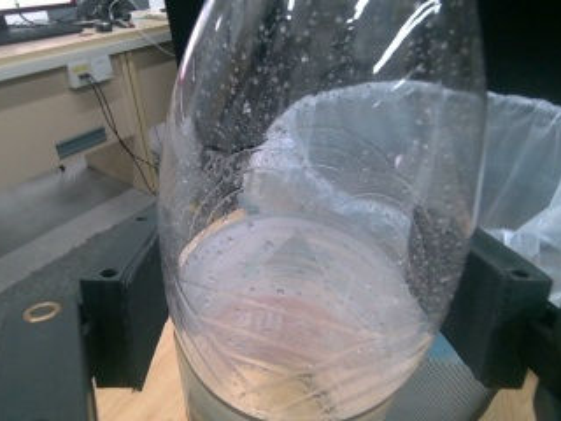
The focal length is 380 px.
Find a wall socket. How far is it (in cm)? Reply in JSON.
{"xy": [95, 65], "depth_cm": 141.6}
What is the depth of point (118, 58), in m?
1.488
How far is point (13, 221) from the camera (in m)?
1.722
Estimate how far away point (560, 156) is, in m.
0.295
